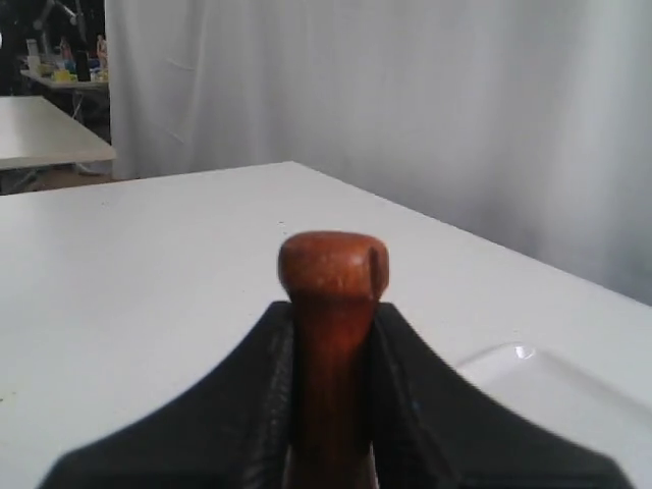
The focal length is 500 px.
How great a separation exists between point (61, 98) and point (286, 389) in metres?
3.509

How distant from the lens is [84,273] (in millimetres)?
562

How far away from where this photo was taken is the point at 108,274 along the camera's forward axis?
560 mm

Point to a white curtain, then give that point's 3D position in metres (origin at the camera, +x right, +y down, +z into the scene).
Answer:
[408,112], at (0.140, -0.189, 0.847)

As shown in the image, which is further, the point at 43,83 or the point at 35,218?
the point at 43,83

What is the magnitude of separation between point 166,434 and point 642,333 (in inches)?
20.10

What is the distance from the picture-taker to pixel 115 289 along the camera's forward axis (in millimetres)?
528

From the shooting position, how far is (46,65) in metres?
3.101

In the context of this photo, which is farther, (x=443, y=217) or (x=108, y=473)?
(x=443, y=217)

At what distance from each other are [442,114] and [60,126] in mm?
1294

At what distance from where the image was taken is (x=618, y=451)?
0.333m

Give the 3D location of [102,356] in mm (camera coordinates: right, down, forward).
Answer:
(-185, 109, 420)

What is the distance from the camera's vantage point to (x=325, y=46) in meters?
0.969

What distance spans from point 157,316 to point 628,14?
0.598 metres

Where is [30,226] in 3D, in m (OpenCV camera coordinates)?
(-0.402, 0.002, 0.692)

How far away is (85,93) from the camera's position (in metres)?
3.110

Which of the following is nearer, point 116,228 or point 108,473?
point 108,473

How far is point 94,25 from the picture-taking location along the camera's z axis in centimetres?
314.1
